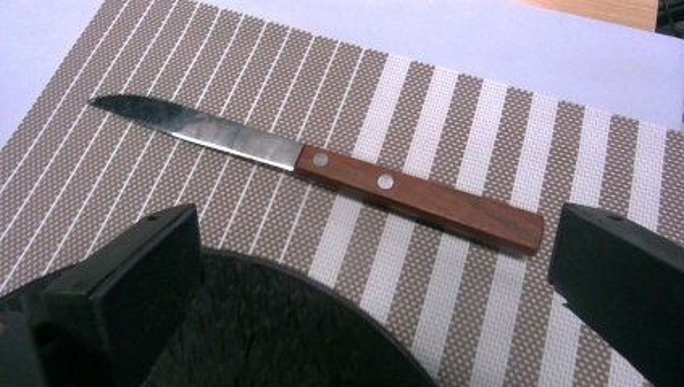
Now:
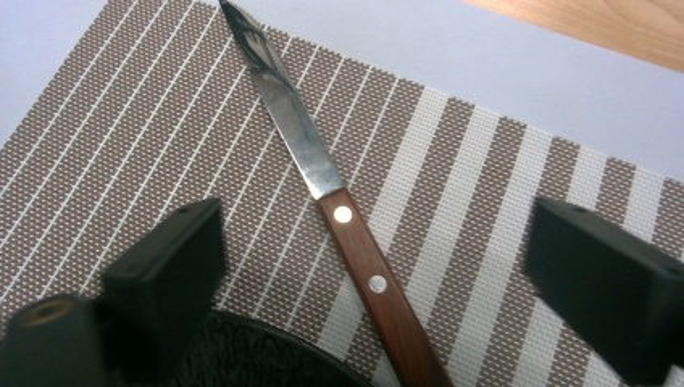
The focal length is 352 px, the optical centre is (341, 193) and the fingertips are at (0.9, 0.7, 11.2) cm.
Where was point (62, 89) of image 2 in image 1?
[59, 88]
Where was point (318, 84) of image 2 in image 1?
[293, 60]
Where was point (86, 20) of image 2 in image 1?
[82, 23]
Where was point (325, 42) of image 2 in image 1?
[296, 24]
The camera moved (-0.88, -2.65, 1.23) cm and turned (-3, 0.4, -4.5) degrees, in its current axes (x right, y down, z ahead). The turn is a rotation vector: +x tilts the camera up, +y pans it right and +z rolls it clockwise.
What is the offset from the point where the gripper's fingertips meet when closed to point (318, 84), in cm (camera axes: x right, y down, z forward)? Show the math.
In image 1: (293, 60)
Lens distortion: small
With the camera's turn undone = (293, 60) rotated by (3, -0.4, 4.5) degrees = (301, 35)
Disparity in y = 35 - 84 = -49 px
Pixels from centre = 35 - 193 = -158 px
Depth = (focal length * move down - pixels from centre * move ahead) / disparity = (352 * (-2.65) - (-158) * 1.23) / (-49) = (-932.8 - (-194.34)) / (-49) = -738.46 / (-49) = 15.1 cm
Right of the camera = (x - centre x) * depth / focal length = (318 - 341) * 15.1 / 352 = -1.0 cm
Down from the camera = (y - centre y) * depth / focal length = (84 - 193) * 15.1 / 352 = -4.7 cm
Offset = (right, down, depth) - fingertips = (-1.0, -4.7, 15.1) - (0.9, 0.7, 11.2) = (-1.9, -5.4, 3.9) cm
Between the fingers? no
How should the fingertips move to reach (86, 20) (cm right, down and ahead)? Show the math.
In image 1: (82, 23)
Lens distortion: small
With the camera's turn undone = (82, 23) rotated by (3, -0.4, 4.5) degrees = (86, -22)
Disparity in y = -22 - 20 = -42 px
Pixels from centre = -22 - 193 = -215 px
Depth = (focal length * move down - pixels from centre * move ahead) / disparity = (352 * (-2.65) - (-215) * 1.23) / (-42) = (-932.8 - (-264.45)) / (-42) = -668.35 / (-42) = 15.9 cm
Right of the camera ~ -11.7 cm
Down from the camera ~ -7.9 cm
Offset = (right, down, depth) - fingertips = (-11.7, -7.9, 15.9) - (0.9, 0.7, 11.2) = (-12.6, -8.6, 4.7) cm
Between the fingers? no
